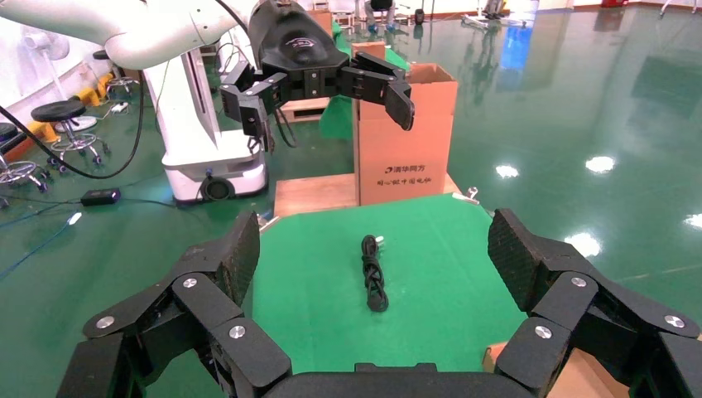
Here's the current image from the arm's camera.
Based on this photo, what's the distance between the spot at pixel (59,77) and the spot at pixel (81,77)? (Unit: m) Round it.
0.3 m or so.
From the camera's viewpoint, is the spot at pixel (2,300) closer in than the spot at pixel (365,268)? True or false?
false
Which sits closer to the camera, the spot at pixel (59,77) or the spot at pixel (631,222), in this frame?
The spot at pixel (631,222).
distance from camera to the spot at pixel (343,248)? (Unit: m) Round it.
Depth: 0.8 m.
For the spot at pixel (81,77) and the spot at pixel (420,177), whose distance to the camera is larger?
The spot at pixel (81,77) is the farther one.
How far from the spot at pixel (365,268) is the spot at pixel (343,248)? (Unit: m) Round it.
About 0.1 m, straight-line.
